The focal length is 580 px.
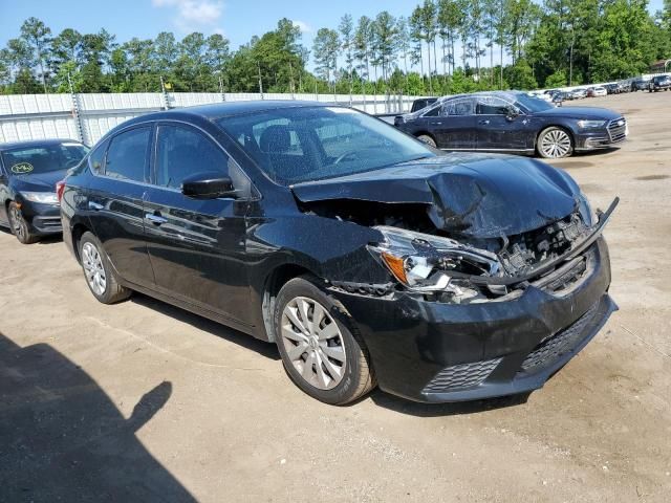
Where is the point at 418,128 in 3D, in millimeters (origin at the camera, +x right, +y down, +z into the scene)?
(2088, -3087, 14547)

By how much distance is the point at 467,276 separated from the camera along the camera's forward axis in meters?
2.79

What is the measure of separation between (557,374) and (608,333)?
0.77m

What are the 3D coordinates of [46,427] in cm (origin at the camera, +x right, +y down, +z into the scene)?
(-173, 105, 348)

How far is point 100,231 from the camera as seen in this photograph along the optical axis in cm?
518

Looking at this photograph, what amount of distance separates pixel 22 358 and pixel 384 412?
2966 millimetres

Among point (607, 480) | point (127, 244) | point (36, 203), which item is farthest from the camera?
point (36, 203)

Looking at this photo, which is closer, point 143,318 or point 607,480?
point 607,480

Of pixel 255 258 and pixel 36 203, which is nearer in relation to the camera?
pixel 255 258

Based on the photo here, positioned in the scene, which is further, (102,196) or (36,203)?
(36,203)

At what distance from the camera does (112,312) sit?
17.7ft

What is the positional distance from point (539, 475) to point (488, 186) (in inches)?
58.9

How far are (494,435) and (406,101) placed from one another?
30197 millimetres

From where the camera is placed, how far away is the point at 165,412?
3.54 meters

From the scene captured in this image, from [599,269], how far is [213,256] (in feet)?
7.91

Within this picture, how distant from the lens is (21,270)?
7234 mm

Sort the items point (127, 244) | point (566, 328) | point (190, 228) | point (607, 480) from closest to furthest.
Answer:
point (607, 480), point (566, 328), point (190, 228), point (127, 244)

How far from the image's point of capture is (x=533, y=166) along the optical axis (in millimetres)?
3770

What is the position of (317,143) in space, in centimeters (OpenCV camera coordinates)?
(-13, -76, 405)

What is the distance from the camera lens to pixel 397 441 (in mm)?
3035

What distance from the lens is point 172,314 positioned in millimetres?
5184

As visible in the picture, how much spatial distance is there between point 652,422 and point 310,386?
1848mm

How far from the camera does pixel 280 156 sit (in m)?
3.79
